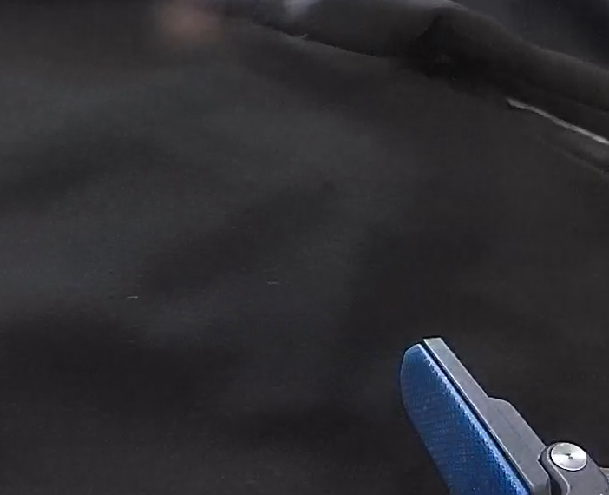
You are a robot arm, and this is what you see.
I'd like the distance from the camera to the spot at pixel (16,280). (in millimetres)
115 mm.

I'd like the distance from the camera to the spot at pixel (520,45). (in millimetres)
204 mm.

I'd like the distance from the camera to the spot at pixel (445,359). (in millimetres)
106 mm.

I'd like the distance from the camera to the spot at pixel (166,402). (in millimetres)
114 mm.

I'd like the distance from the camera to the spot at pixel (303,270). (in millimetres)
138 mm.

